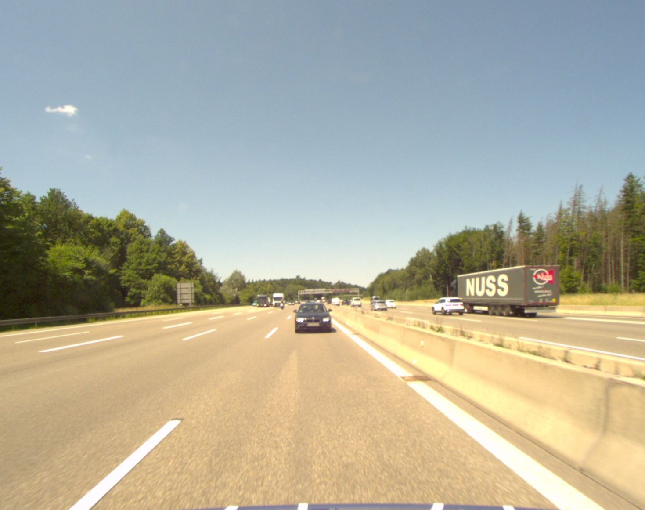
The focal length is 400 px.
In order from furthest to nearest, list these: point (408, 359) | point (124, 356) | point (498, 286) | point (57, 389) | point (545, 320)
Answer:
point (498, 286), point (545, 320), point (124, 356), point (408, 359), point (57, 389)

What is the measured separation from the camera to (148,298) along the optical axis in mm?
71124

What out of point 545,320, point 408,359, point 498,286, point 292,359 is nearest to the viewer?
point 408,359

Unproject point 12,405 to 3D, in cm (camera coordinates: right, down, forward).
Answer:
(-541, 261, 642)

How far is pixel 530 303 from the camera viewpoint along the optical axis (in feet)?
98.3

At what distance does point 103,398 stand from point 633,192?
92694mm

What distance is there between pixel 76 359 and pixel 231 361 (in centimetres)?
533

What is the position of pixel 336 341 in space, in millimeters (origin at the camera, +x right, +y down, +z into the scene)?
(475, 3443, 15420)

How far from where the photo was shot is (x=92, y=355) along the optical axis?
12.9 meters

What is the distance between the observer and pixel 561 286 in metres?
28.5

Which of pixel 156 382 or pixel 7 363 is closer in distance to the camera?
pixel 156 382

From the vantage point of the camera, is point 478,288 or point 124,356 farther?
point 478,288

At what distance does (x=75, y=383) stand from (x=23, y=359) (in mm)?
6030

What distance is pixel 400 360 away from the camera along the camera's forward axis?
31.8 ft

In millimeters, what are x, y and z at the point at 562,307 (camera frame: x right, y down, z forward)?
(17043, 3937, 29253)

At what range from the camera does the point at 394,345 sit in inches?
434

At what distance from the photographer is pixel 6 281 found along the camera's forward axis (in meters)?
31.1

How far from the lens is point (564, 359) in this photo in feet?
35.3

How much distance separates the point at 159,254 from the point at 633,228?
91.9 meters

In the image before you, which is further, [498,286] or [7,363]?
[498,286]

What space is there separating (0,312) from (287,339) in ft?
92.3

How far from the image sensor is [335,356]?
11.3 metres

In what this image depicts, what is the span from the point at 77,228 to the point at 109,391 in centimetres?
6394
